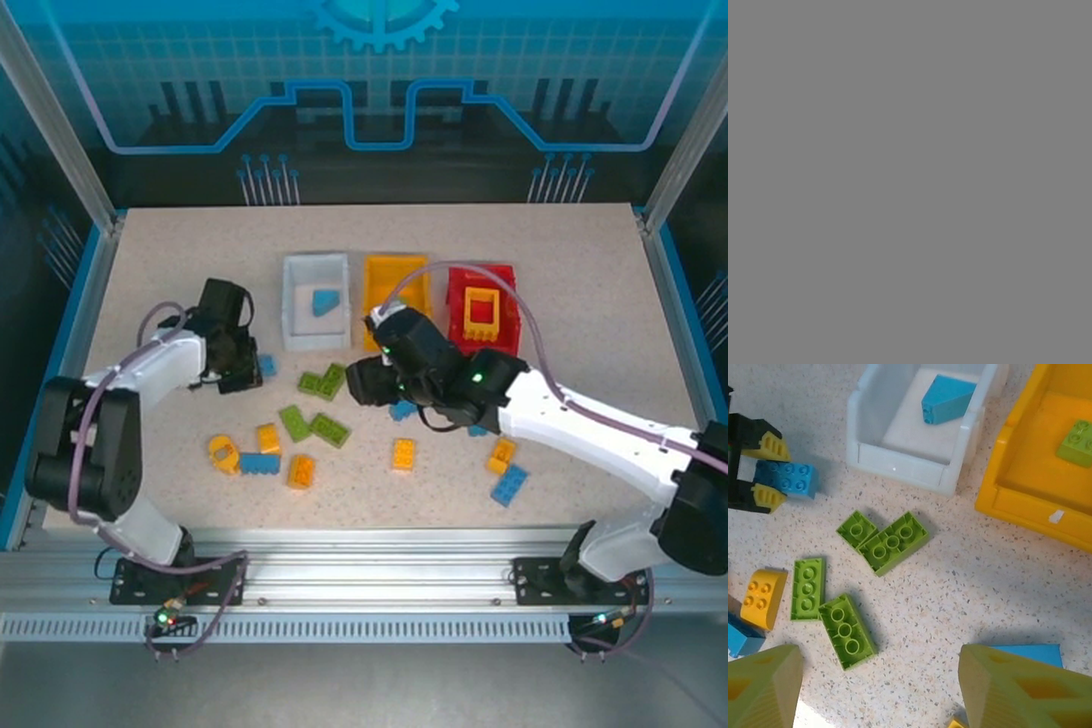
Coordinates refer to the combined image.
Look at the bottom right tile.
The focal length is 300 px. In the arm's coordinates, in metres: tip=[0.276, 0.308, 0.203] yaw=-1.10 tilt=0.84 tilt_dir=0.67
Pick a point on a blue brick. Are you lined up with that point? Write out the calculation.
Blue brick: pixel (792, 478)
Going straight down, the gripper lands at: (927, 659)
Offset right in the image ≈ -0.119 m
Offset up in the image ≈ 0.173 m
Image right, in the arm's axes = (cos(yaw), sin(yaw)) = (cos(-1.10), sin(-1.10)) = (0.454, -0.891)
Image up, in the arm's axes = (-sin(yaw), cos(yaw)) = (0.891, 0.454)
Move = offset right × image right + offset up × image up = -0.119 × (0.454, -0.891) + 0.173 × (0.891, 0.454) = (0.100, 0.185) m
Target = tip + move = (0.276, 0.308) + (0.100, 0.185) = (0.376, 0.493) m
Distance to move = √(0.100² + 0.185²) = 0.210 m
Lined up (within 0.02 m)? 0.210 ≥ 0.02, so no
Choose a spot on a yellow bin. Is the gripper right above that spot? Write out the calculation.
Yellow bin: pixel (1041, 509)
Going straight down, the gripper lands at: (927, 659)
Offset right in the image ≈ 0.105 m
Offset up in the image ≈ 0.115 m
Image right, in the arm's axes = (cos(yaw), sin(yaw)) = (cos(-1.10), sin(-1.10)) = (0.454, -0.891)
Image up, in the arm's axes = (-sin(yaw), cos(yaw)) = (0.891, 0.454)
Move = offset right × image right + offset up × image up = 0.105 × (0.454, -0.891) + 0.115 × (0.891, 0.454) = (0.150, -0.041) m
Target = tip + move = (0.276, 0.308) + (0.150, -0.041) = (0.426, 0.267) m
Distance to move = √(0.150² + (-0.041)²) = 0.156 m
Lined up (within 0.02 m)? 0.156 ≥ 0.02, so no
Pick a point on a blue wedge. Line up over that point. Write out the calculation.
Blue wedge: pixel (946, 398)
Going straight down, the gripper lands at: (927, 659)
Offset right in the image ≈ 0.041 m
Offset up in the image ≈ 0.255 m
Image right, in the arm's axes = (cos(yaw), sin(yaw)) = (cos(-1.10), sin(-1.10)) = (0.454, -0.891)
Image up, in the arm's axes = (-sin(yaw), cos(yaw)) = (0.891, 0.454)
Move = offset right × image right + offset up × image up = 0.041 × (0.454, -0.891) + 0.255 × (0.891, 0.454) = (0.246, 0.079) m
Target = tip + move = (0.276, 0.308) + (0.246, 0.079) = (0.522, 0.387) m
Distance to move = √(0.246² + 0.079²) = 0.258 m
Lined up before moving (within 0.02 m)? 0.258 ≥ 0.02, so no
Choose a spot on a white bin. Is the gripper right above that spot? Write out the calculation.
White bin: pixel (905, 466)
Going straight down, the gripper lands at: (927, 659)
Offset right in the image ≈ -0.006 m
Offset up in the image ≈ 0.176 m
Image right, in the arm's axes = (cos(yaw), sin(yaw)) = (cos(-1.10), sin(-1.10)) = (0.454, -0.891)
Image up, in the arm's axes = (-sin(yaw), cos(yaw)) = (0.891, 0.454)
Move = offset right × image right + offset up × image up = -0.006 × (0.454, -0.891) + 0.176 × (0.891, 0.454) = (0.154, 0.085) m
Target = tip + move = (0.276, 0.308) + (0.154, 0.085) = (0.430, 0.393) m
Distance to move = √(0.154² + 0.085²) = 0.176 m
Lined up (within 0.02 m)? 0.176 ≥ 0.02, so no
